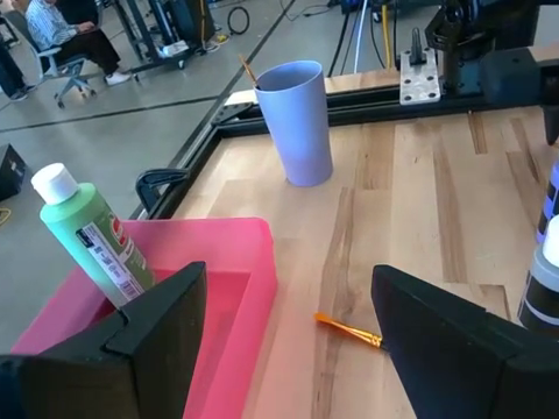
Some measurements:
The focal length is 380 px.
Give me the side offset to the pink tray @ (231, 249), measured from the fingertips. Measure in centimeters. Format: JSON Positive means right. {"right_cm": -3.5}
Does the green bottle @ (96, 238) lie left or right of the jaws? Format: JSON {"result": "left"}
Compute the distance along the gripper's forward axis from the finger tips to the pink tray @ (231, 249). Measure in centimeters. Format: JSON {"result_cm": 23.6}
